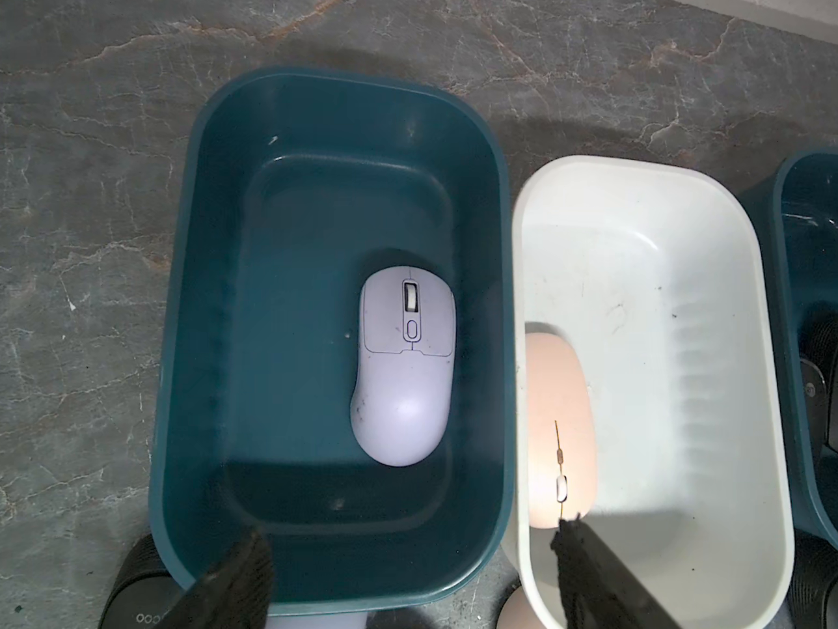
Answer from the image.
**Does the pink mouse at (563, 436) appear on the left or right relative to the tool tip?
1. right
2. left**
1.

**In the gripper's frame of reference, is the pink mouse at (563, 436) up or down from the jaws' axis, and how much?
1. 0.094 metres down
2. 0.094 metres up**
1.

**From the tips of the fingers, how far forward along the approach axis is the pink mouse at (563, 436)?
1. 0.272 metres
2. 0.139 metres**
2.

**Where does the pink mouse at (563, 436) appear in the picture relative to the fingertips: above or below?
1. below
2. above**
2.

